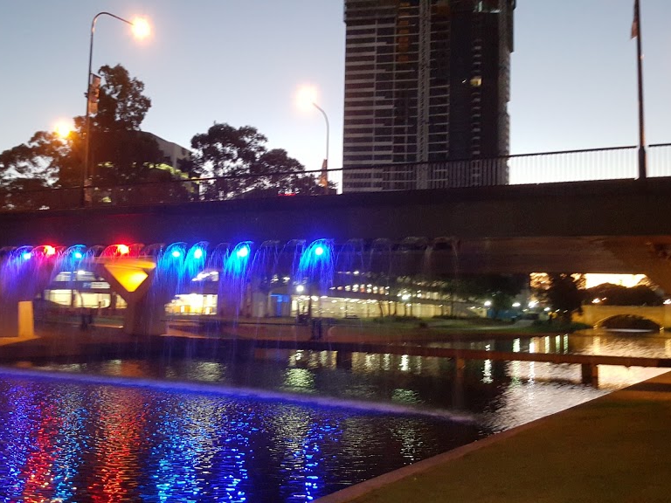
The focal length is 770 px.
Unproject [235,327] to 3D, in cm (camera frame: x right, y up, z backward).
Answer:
(-852, -644, -6496)

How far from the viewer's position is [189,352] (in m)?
40.9

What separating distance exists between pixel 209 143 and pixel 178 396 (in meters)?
50.3

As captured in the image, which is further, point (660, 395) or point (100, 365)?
point (100, 365)

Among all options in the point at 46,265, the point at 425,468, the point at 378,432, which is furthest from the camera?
the point at 46,265

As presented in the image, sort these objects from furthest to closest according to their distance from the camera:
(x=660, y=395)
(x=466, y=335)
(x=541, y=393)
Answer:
(x=466, y=335) → (x=541, y=393) → (x=660, y=395)

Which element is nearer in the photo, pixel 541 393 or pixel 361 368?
pixel 541 393

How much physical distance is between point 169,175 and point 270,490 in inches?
2238

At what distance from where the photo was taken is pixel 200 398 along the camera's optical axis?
73.9ft

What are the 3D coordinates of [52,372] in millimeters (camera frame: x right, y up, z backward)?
(-10670, -4571, -28458)

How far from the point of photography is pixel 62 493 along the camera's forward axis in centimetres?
1048

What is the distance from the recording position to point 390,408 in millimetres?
21687

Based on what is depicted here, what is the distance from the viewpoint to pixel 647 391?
888 inches

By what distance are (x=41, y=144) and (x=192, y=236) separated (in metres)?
40.6

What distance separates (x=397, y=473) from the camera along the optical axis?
10739 mm

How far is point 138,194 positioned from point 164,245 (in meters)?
4.52

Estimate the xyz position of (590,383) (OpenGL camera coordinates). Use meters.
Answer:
(10.25, -5.34, -31.49)

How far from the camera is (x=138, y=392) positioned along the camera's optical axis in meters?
23.4

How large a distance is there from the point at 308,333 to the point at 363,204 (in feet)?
107

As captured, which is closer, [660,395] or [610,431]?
[610,431]

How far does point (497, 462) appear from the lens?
11.4m

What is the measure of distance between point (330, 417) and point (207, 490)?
8.43 meters

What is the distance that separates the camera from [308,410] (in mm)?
20475
